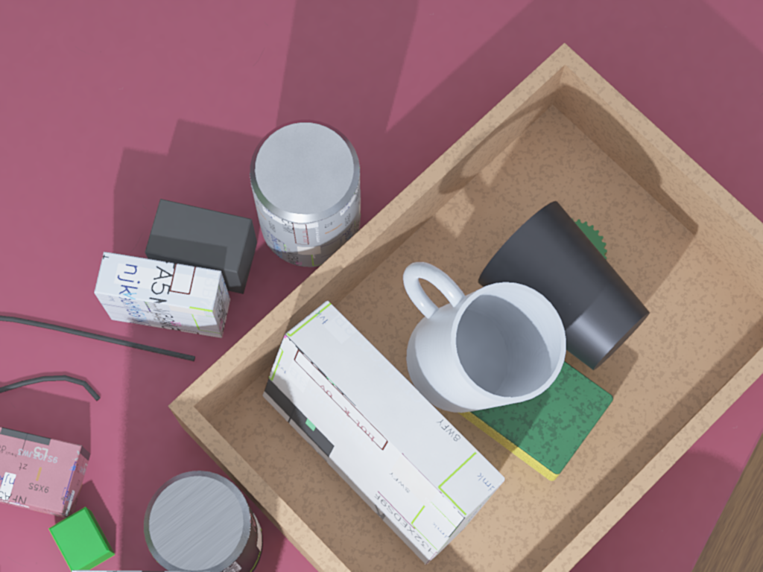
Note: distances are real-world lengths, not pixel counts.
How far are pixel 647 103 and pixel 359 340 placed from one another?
1.049ft

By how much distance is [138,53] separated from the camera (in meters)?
1.124

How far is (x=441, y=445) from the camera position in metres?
0.938

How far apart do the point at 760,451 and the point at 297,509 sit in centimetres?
85.5

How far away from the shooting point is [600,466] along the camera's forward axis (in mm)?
1034

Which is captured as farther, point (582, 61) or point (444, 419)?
point (582, 61)

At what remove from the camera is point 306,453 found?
3.396 ft

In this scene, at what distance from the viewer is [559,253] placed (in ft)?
3.211

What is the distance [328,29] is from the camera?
1.131 metres

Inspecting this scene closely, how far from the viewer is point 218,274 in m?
0.999

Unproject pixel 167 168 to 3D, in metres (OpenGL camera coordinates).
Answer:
(-0.161, 0.088, -1.097)

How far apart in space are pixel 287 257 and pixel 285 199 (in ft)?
0.305

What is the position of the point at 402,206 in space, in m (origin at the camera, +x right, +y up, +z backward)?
(0.015, 0.055, -1.011)

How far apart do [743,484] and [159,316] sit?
91.3 cm

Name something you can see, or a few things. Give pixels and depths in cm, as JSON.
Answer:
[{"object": "box", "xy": [163, 294], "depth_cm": 99.5}]

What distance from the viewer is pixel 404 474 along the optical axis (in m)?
0.943

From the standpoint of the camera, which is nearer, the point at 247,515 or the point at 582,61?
the point at 247,515

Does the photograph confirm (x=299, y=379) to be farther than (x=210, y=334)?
No
